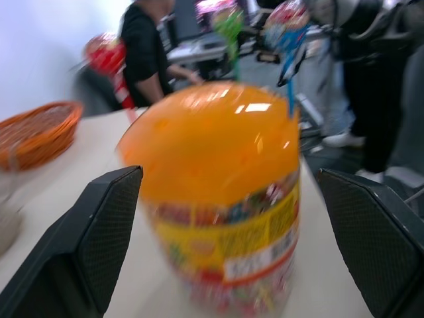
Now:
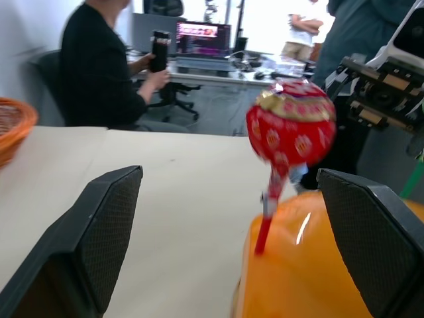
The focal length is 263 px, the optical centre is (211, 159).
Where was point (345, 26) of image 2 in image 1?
out of view
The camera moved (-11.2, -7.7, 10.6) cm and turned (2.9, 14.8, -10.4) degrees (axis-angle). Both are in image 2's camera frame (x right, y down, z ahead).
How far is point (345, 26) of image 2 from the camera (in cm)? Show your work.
Same point in image 1: out of view, so can't triangulate
Depth by eye ≈ 92.5 cm
